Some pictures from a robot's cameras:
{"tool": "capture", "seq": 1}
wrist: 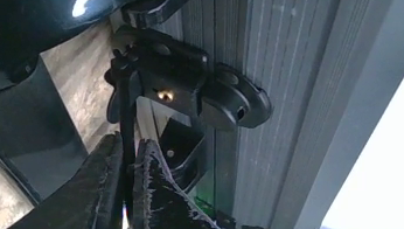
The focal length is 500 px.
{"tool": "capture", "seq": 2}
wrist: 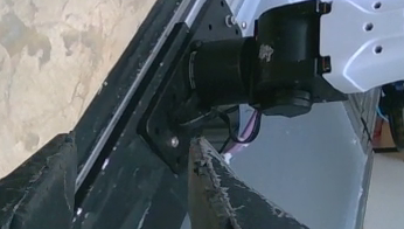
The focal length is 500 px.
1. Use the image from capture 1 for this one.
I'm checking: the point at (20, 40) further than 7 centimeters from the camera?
Yes
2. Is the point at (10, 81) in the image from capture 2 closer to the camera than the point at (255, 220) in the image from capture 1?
No
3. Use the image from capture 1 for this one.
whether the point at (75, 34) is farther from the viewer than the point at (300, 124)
No
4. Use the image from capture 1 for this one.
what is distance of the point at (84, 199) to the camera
9.5 centimeters
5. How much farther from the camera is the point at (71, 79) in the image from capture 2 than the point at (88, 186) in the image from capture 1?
26.9 centimeters
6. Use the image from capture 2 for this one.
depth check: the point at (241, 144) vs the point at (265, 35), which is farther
The point at (241, 144)
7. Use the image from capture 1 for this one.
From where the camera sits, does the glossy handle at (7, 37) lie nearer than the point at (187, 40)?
Yes
